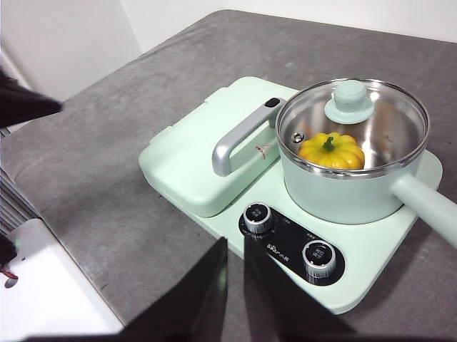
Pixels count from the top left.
If the image is turned a quarter turn clockwise, does the lid located at <359, 103> end up higher or lower than the silver bar handle located at <267, 112>?
Lower.
Suppose the lid located at <359, 103> and the silver bar handle located at <267, 112> trade spots. Would the lid located at <359, 103> then be the one farther left in the image?
Yes.
